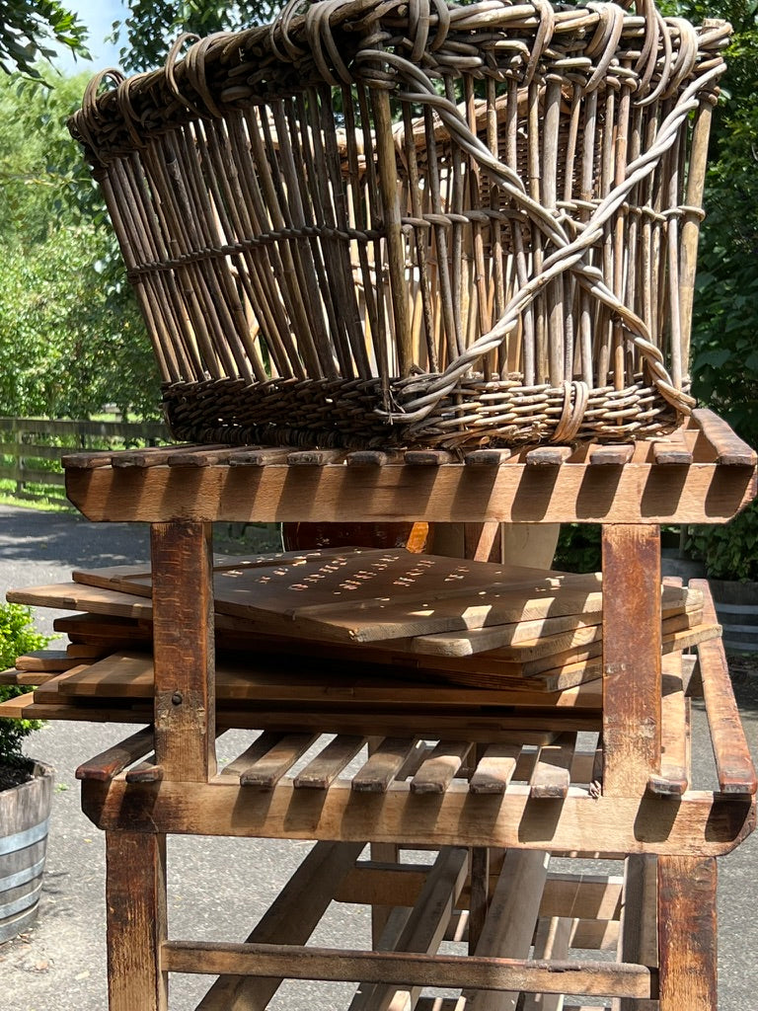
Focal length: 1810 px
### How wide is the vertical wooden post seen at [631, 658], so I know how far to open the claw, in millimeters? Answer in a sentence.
The estimated width of the vertical wooden post seen at [631, 658] is 49mm.

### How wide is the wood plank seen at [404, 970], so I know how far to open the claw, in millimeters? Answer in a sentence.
The estimated width of the wood plank seen at [404, 970] is 26mm.

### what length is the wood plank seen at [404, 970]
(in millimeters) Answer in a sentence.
The object referred to as the wood plank seen at [404, 970] is roughly 438mm long.

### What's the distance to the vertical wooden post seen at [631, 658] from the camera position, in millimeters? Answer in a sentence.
The camera sees the vertical wooden post seen at [631, 658] at a depth of 1554mm.

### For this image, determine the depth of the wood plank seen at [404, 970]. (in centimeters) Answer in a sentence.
The wood plank seen at [404, 970] appears at a camera distance of 162.5cm.

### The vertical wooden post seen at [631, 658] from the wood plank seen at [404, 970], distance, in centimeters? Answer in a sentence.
The Euclidean distance from the vertical wooden post seen at [631, 658] to the wood plank seen at [404, 970] measures 35.2cm.

